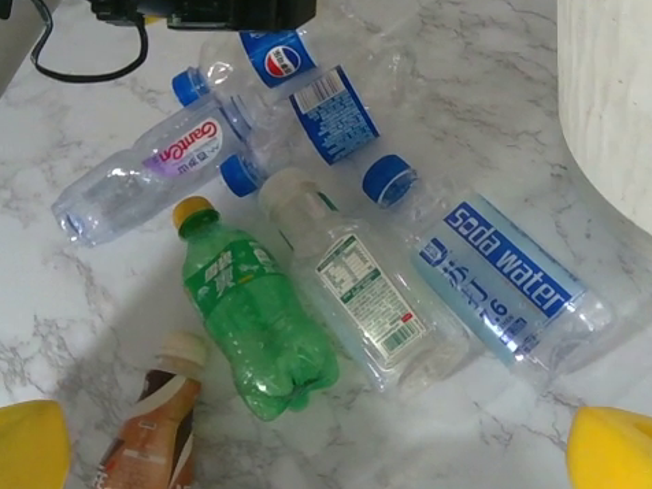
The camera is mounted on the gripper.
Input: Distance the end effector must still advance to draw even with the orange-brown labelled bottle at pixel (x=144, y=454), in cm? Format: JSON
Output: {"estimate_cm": 16.0}
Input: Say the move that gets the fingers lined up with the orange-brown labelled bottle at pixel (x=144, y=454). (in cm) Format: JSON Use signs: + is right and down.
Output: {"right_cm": -10.3, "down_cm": 18.3}
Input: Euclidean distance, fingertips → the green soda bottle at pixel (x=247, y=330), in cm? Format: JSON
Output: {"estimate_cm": 22.6}
